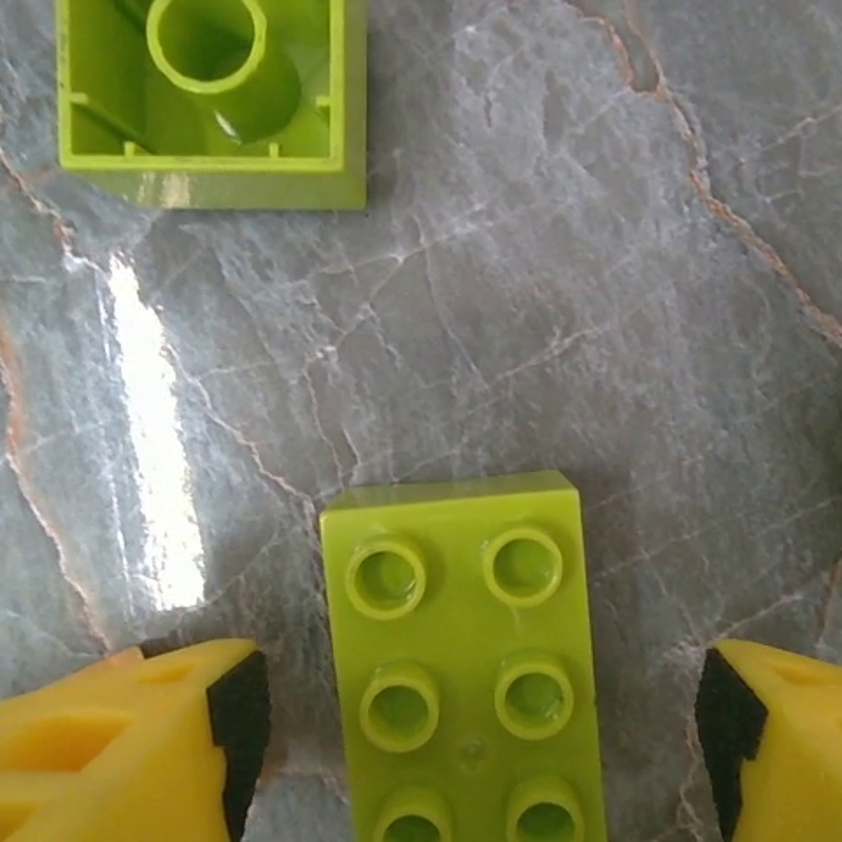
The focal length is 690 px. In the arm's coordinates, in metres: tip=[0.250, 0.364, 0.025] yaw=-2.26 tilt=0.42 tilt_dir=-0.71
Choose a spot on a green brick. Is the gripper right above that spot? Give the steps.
Green brick: at (456, 579)
Spot straight below the gripper: (483, 673)
Error right in the image ≈ -0.004 m
Error up in the image ≈ 0.016 m
Image right, in the arm's axes = (cos(yaw), sin(yaw)) = (cos(-2.26), sin(-2.26)) = (-0.636, -0.772)
Image up, in the arm's axes = (-sin(yaw), cos(yaw)) = (0.772, -0.636)
Move = error right · image right + error up · image up = -0.004 · (-0.636, -0.772) + 0.016 · (0.772, -0.636) = (0.015, -0.007) m
Target = tip + move = (0.250, 0.364) + (0.015, -0.007) = (0.265, 0.357) m
Distance to move = √(0.015² + (-0.007)²) = 0.017 m
Lined up (within 0.02 m)? 0.017 < 0.02, so yes
